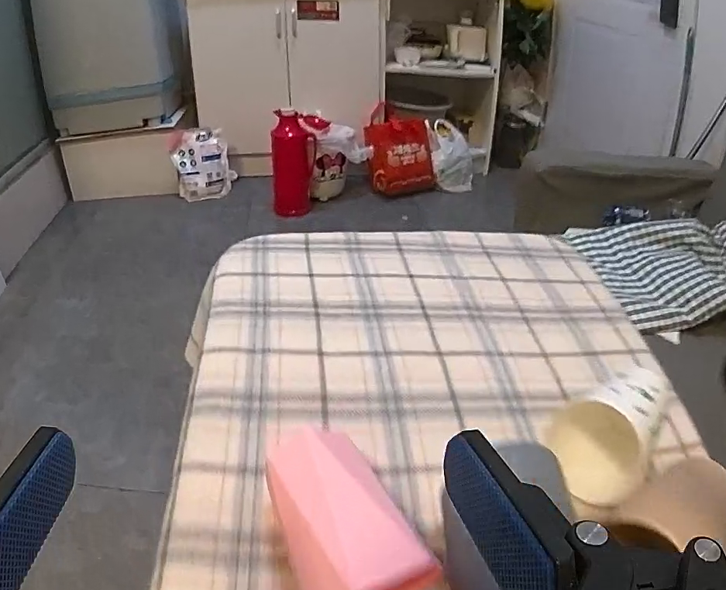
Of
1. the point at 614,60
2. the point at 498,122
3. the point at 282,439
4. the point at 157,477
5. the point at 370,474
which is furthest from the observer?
the point at 498,122

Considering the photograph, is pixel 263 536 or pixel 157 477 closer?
pixel 263 536

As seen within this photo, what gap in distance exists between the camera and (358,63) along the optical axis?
1.602m

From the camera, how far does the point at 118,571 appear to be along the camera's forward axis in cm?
61.7

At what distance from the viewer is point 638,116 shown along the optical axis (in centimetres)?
133.6

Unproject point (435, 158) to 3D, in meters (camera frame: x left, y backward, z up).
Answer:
(-0.287, -1.732, 0.504)

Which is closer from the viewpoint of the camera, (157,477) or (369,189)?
(157,477)

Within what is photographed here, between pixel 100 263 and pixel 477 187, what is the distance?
1435 mm

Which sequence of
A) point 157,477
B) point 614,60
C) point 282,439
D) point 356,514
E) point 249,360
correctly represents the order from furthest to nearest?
1. point 614,60
2. point 157,477
3. point 249,360
4. point 282,439
5. point 356,514

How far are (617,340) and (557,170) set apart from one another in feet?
2.089

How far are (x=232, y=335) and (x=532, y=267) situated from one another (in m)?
0.308

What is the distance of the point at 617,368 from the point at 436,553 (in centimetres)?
23.3

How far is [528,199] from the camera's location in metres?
0.978

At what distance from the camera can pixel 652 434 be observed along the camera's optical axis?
248mm

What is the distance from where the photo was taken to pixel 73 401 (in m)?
0.886

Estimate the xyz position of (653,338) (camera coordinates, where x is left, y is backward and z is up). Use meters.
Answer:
(-0.511, -0.714, -0.070)

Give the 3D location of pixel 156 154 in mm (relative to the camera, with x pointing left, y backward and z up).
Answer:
(748, -1595, 530)

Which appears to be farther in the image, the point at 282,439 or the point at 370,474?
the point at 282,439

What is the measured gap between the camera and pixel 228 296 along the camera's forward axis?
1.326ft

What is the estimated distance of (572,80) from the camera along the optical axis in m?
1.708

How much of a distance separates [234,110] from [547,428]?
1651 millimetres

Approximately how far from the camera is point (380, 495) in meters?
0.213

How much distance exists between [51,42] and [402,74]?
136.8 centimetres
